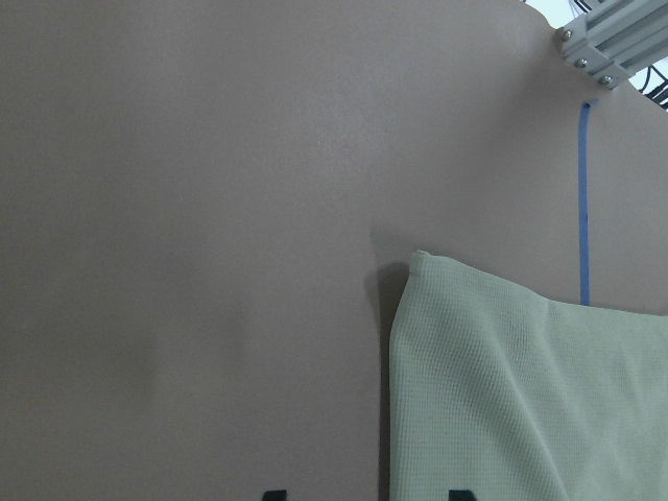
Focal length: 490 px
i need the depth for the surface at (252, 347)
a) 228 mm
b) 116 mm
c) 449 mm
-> a)
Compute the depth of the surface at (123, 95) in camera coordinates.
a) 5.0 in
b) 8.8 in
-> b)
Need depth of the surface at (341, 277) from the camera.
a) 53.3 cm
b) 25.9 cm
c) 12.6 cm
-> b)
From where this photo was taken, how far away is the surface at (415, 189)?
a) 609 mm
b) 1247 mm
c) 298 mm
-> c)
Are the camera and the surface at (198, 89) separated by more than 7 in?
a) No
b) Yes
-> b)
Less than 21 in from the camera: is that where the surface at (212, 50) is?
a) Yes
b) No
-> a)
